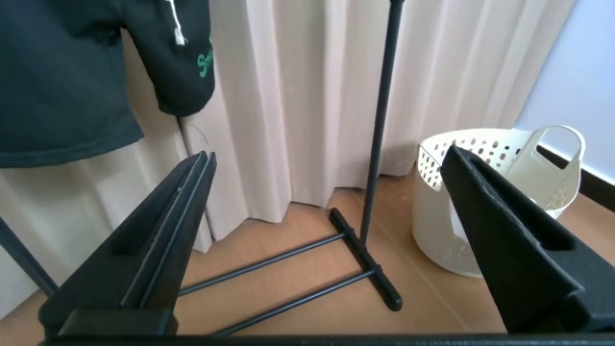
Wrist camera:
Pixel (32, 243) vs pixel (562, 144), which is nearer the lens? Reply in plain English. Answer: Pixel (32, 243), it seems.
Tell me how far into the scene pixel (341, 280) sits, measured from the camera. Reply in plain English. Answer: Maybe 925 mm.
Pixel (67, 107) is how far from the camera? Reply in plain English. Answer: Estimated at 329 mm.
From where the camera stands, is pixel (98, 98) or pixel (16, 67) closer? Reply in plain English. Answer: Pixel (16, 67) sits closer.
